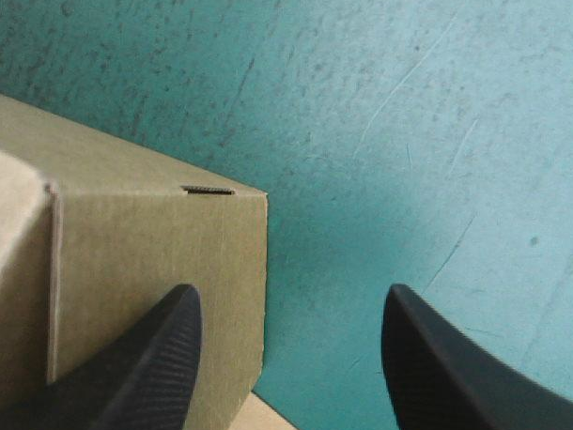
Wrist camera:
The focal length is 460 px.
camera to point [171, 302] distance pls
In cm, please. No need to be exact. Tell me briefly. It's 11 centimeters away.
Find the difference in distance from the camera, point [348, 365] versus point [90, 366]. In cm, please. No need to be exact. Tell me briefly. Roughly 18 centimeters.
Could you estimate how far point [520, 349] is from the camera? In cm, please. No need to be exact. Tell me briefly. 24 centimeters from the camera.
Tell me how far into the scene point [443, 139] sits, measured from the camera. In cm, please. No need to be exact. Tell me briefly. It's about 24 centimeters away.
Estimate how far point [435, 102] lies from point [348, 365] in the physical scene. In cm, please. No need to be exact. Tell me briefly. That's roughly 15 centimeters.
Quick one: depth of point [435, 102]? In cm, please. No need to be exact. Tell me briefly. Roughly 24 centimeters.
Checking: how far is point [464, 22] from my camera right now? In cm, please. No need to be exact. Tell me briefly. That's 24 centimeters.
